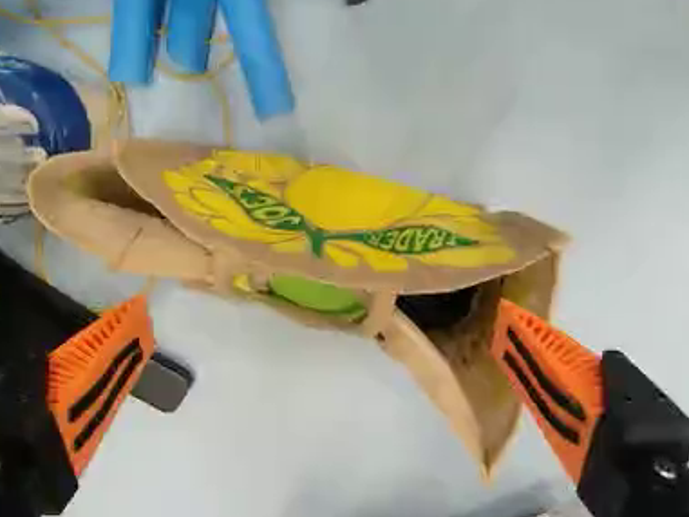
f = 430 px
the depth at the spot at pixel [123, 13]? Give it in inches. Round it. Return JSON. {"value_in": 22}
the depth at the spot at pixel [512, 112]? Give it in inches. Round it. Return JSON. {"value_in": 25}
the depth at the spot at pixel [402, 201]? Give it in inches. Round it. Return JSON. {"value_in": 20}
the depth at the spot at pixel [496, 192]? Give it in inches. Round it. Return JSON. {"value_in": 26}
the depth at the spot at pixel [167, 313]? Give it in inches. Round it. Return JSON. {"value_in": 27}
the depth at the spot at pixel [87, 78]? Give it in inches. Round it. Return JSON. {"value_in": 24}
